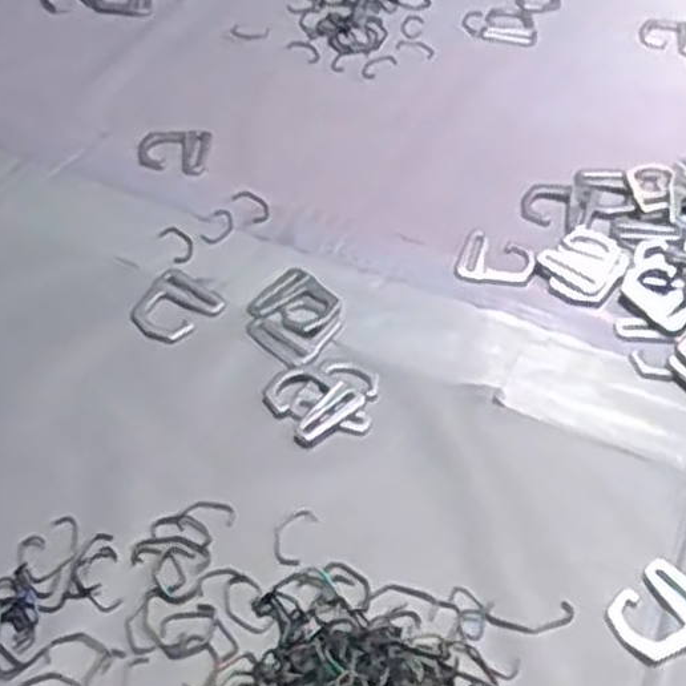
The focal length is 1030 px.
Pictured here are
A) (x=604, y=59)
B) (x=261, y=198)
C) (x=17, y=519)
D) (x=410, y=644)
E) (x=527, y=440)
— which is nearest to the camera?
(x=410, y=644)

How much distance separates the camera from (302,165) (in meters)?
0.753

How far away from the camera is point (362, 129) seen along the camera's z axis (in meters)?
0.794

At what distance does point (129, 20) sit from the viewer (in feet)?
2.961

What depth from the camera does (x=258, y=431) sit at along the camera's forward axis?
59.3cm

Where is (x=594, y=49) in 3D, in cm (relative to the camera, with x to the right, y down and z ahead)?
(21.4, -24.8, 88.1)

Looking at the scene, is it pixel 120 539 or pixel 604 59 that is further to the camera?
pixel 604 59

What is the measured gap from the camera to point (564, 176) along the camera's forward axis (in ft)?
2.477

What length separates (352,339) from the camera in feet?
2.131

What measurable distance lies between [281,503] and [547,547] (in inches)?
5.74

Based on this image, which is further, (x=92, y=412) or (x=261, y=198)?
(x=261, y=198)

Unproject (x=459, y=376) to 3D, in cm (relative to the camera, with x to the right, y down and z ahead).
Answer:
(7.2, 2.1, 63.3)

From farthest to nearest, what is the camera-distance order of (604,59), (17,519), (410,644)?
(604,59) > (17,519) > (410,644)

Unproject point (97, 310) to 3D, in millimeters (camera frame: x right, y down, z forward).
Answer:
(-157, -21, 661)

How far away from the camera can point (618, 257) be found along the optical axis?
27.58 inches

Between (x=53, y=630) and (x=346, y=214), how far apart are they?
1.143 ft

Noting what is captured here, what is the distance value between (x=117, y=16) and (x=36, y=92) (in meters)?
0.122

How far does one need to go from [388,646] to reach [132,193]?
39.2 cm

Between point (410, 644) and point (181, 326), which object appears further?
point (181, 326)

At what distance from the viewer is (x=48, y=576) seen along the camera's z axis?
0.527m

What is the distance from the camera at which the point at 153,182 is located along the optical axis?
0.748 metres

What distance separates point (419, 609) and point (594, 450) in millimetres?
152

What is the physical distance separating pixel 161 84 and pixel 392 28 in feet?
0.684
